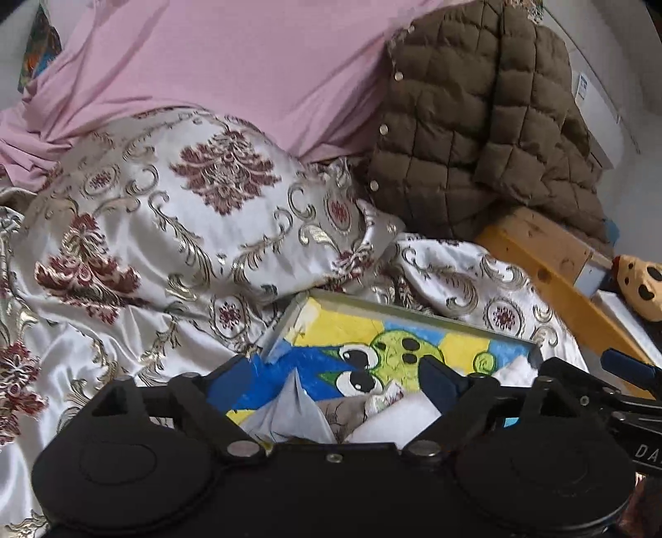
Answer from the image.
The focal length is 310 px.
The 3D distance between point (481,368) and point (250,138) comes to 54.1 cm.
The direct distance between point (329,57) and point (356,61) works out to 8.2 cm.
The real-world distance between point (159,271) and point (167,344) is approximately 9.2 cm.
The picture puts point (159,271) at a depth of 34.5 cm.
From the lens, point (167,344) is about 33.7 cm away.
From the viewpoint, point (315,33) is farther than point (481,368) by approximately 26.4 cm.
